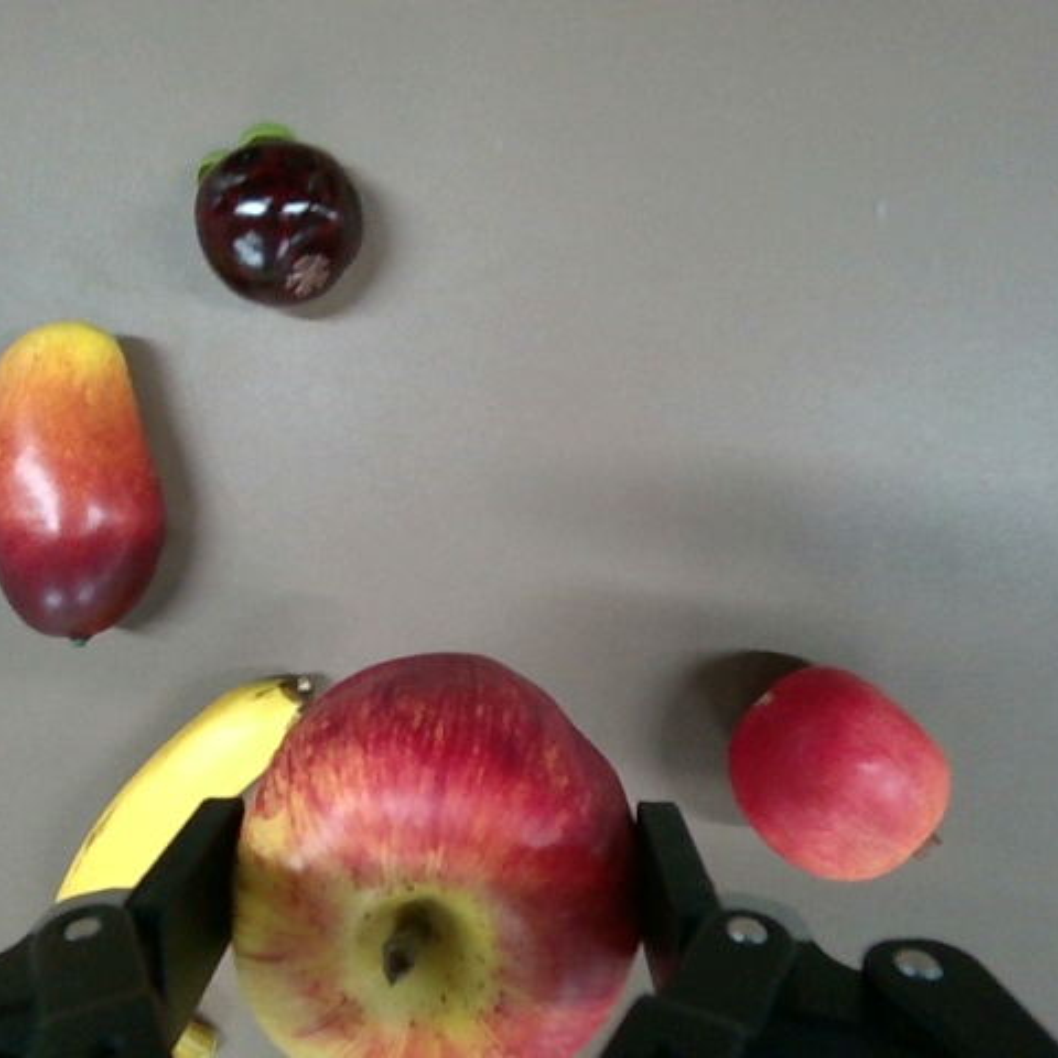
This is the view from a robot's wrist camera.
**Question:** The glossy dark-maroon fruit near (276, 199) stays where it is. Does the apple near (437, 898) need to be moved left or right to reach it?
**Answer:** left

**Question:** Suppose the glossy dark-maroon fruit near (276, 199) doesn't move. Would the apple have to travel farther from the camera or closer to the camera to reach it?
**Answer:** farther

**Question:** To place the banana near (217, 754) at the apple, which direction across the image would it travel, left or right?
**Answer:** right

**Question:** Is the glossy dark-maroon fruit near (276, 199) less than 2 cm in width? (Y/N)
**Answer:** N

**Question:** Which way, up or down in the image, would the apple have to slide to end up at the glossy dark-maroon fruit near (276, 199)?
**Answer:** up

